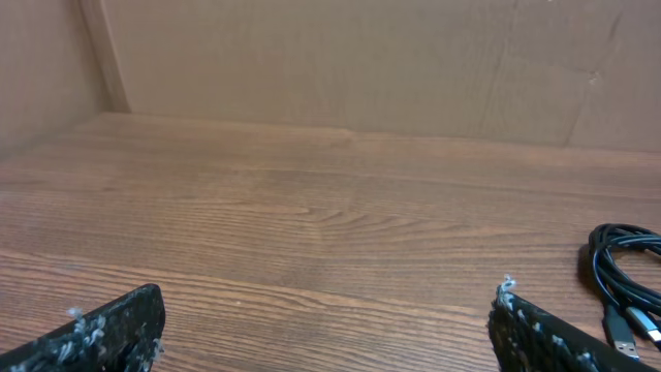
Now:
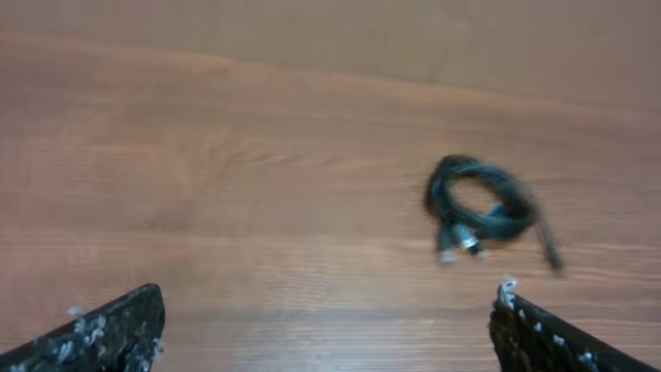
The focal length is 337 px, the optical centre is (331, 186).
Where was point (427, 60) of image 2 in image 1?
[557, 122]
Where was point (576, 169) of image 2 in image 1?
out of view
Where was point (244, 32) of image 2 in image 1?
[366, 106]
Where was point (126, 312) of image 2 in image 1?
on the gripper
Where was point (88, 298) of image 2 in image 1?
[232, 344]
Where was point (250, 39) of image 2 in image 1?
[371, 112]
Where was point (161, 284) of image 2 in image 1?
[295, 340]
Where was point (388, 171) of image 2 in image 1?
[526, 239]
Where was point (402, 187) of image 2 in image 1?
[545, 258]
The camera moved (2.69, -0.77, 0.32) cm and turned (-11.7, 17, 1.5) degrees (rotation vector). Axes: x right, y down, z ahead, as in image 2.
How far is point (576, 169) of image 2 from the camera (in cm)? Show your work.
Match in image 1: out of view, so can't triangulate
Estimated depth ≈ 49.3 cm
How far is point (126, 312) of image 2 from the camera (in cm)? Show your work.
Match in image 1: it moves with the camera, so can't triangulate
Estimated depth ≈ 7.8 cm
